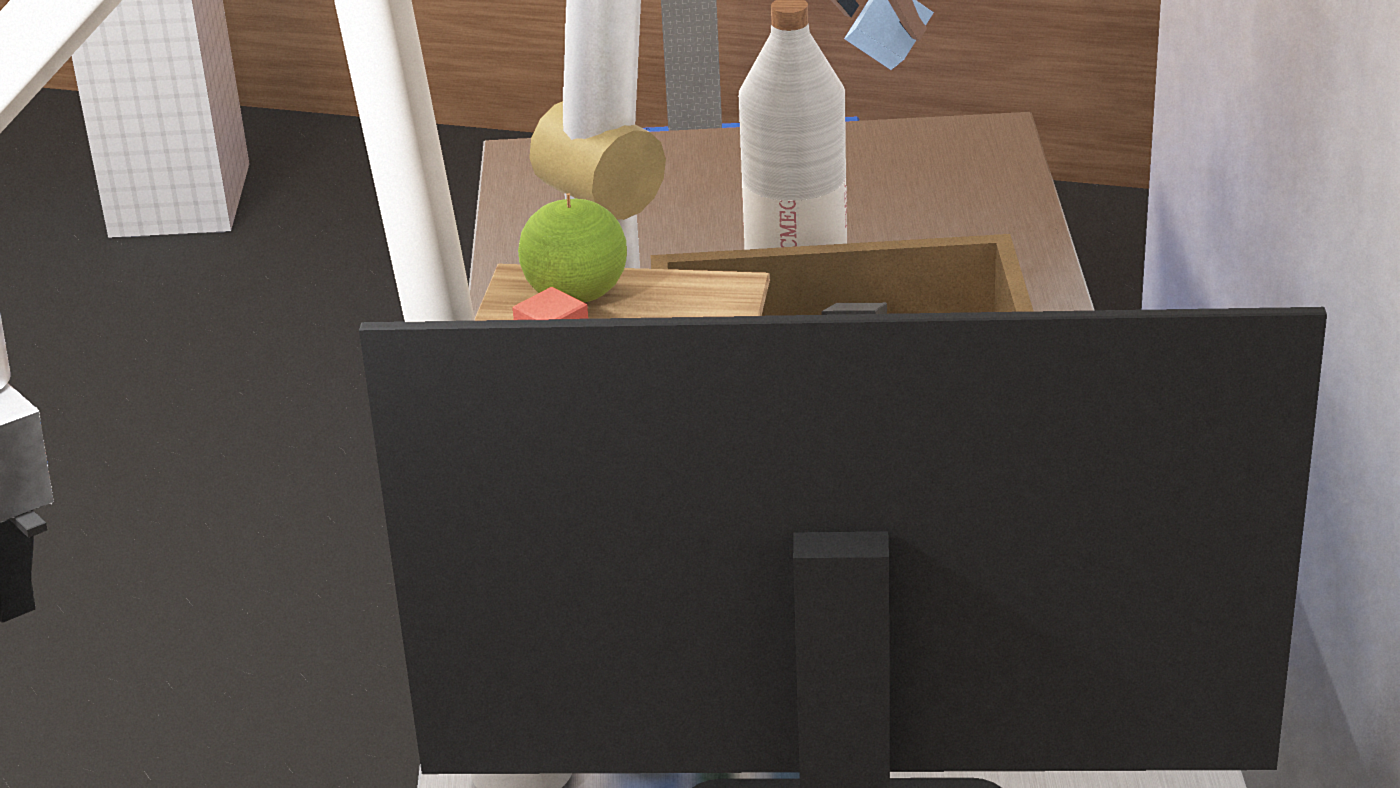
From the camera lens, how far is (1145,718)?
1.49 metres

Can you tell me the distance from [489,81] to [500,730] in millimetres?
3068

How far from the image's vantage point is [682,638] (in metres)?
1.47

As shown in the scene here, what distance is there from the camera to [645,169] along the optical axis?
203.6cm

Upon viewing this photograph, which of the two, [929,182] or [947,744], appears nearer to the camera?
[947,744]

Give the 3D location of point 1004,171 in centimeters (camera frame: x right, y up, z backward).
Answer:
(29.7, 21.7, -238.1)

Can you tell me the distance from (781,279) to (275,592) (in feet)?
5.01

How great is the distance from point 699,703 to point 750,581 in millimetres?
100

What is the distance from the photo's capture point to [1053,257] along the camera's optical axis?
2236 millimetres

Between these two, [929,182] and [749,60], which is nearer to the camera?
[929,182]

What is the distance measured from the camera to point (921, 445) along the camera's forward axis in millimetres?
1390

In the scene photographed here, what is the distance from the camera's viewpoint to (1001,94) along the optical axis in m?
4.20

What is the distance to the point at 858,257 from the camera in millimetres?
2024

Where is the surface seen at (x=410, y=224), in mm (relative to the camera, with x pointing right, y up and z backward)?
(-167, 98, -1408)

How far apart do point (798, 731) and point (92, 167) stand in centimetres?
327.3

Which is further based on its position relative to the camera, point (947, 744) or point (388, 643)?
point (388, 643)

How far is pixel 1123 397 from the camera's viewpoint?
4.482ft
